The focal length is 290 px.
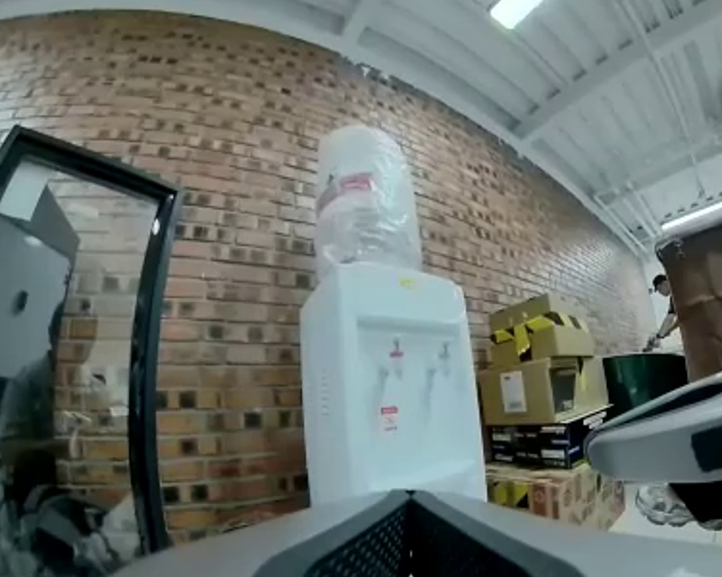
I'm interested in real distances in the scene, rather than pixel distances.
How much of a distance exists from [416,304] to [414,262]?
157 mm

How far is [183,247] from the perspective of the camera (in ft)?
2.65

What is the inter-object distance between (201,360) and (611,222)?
4.65m

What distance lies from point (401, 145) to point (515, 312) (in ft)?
3.25

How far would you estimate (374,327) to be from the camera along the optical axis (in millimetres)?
511

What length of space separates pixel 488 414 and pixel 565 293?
4.199ft

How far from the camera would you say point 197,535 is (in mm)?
523

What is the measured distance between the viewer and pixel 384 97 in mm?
1541

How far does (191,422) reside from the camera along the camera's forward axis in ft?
2.11

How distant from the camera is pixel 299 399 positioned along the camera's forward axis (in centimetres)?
77.8

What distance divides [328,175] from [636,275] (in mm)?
4738

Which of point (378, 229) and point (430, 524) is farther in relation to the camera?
point (378, 229)

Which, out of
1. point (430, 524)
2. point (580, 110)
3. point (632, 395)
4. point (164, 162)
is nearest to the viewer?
point (430, 524)

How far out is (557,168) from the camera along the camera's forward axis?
2.63m

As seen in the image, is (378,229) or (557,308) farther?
(557,308)

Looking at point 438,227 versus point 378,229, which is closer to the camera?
point 378,229

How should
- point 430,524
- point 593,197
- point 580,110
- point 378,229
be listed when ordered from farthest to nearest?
point 593,197 → point 580,110 → point 378,229 → point 430,524

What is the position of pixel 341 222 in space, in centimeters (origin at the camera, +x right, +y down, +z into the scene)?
(-4.3, -14.5, 64.3)

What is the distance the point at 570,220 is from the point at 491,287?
1707 mm

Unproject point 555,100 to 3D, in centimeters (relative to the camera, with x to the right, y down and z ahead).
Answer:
(165.4, -179.9, 214.3)

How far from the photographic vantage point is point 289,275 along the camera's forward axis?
913mm

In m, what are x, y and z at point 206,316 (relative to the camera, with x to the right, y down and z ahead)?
(-0.422, 0.064, 0.766)

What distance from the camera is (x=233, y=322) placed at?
789 mm
